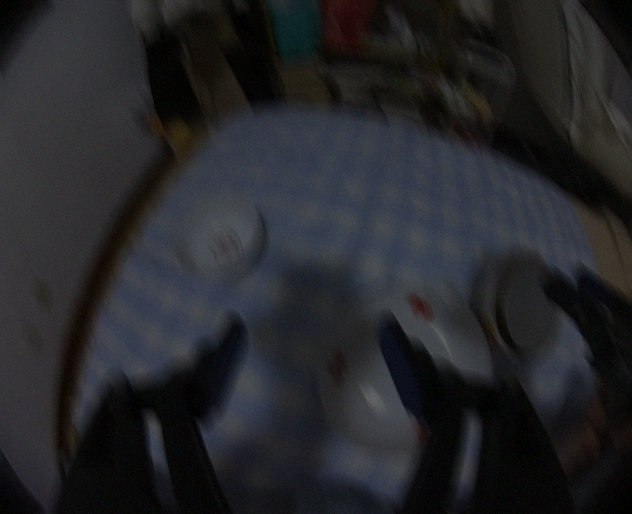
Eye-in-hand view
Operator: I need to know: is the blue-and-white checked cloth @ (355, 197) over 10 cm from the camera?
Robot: Yes.
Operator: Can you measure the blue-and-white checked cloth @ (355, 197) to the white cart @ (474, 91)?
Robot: Around 79.7 cm.
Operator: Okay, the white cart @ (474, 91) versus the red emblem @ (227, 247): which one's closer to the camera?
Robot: The red emblem is nearer.
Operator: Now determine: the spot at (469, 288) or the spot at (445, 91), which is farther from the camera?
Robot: Probably the spot at (445, 91).
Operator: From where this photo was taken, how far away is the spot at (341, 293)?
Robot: Approximately 27.8 cm.
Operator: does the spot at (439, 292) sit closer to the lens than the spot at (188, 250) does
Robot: Yes.
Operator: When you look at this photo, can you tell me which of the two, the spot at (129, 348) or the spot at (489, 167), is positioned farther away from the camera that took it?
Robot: I'd go with the spot at (489, 167).
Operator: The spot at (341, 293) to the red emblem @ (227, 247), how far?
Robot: My estimate is 15.9 cm.
